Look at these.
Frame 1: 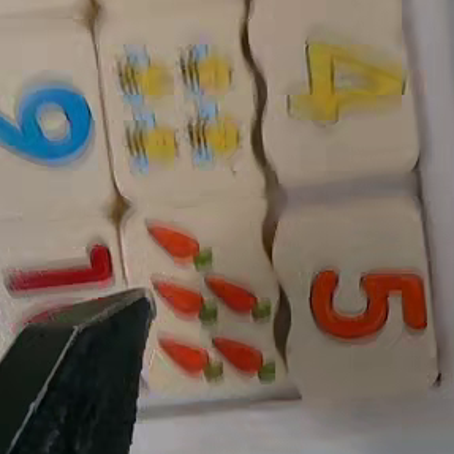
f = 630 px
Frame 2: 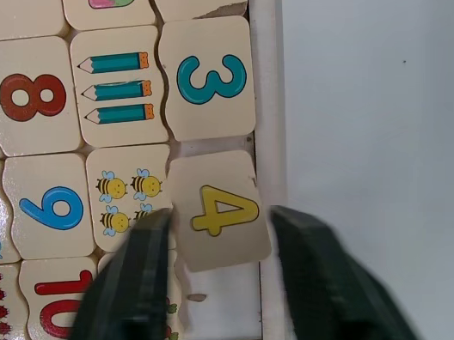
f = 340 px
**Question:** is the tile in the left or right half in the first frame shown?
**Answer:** right

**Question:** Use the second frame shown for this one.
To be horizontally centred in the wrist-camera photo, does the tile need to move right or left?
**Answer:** right

